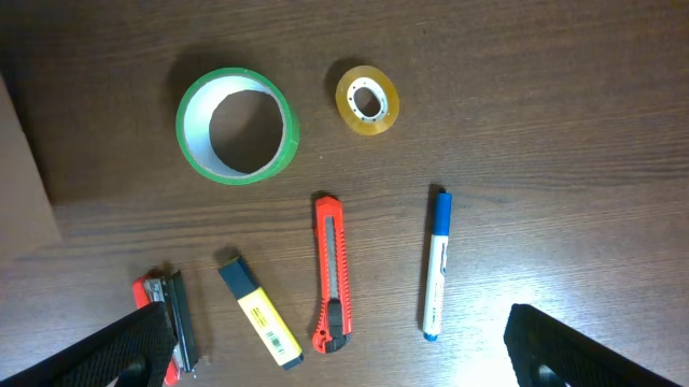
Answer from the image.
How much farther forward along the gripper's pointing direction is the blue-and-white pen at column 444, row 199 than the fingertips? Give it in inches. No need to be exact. 8
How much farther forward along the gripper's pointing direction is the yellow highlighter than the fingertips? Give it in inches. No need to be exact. 7
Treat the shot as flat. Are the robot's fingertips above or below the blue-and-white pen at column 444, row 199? below
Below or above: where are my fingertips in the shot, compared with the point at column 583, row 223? below
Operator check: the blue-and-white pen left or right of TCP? right
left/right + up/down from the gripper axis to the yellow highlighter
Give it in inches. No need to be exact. left: 2 and down: 7
